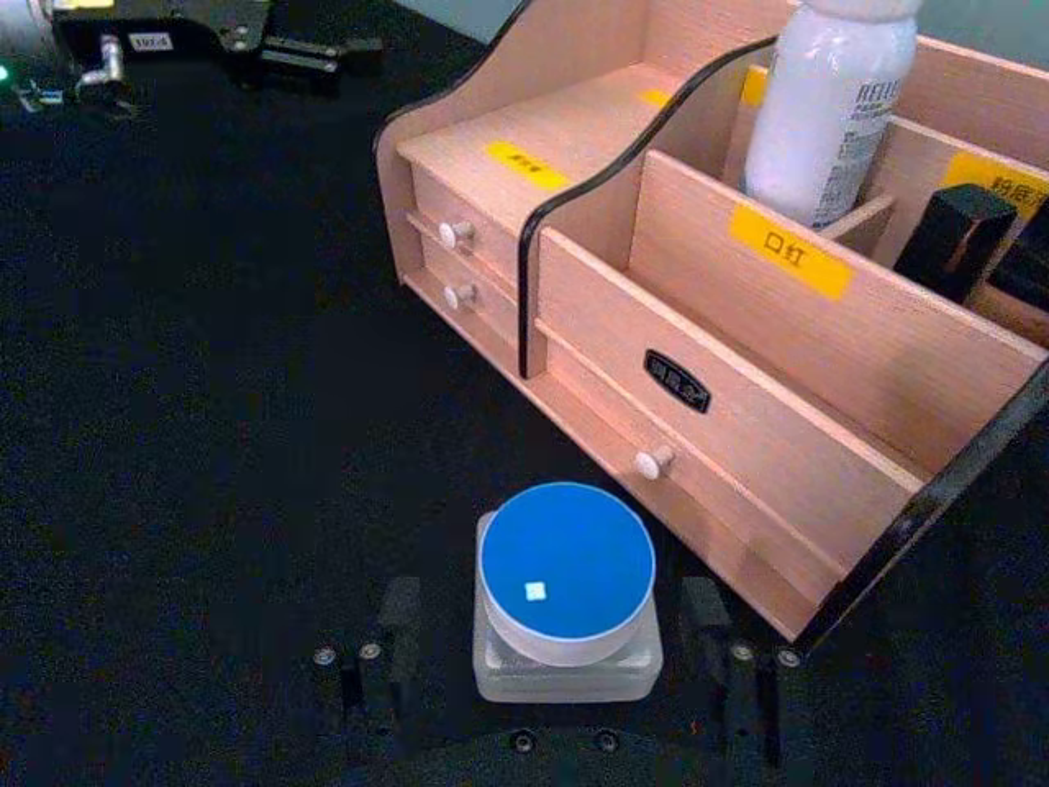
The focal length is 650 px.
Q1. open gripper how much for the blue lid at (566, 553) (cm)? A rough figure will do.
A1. ~5 centimeters

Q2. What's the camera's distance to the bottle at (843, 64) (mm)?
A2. ~206 millimeters

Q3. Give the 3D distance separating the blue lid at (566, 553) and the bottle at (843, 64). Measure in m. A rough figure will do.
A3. ~0.18 meters

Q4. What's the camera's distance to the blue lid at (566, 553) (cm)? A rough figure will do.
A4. ~20 centimeters

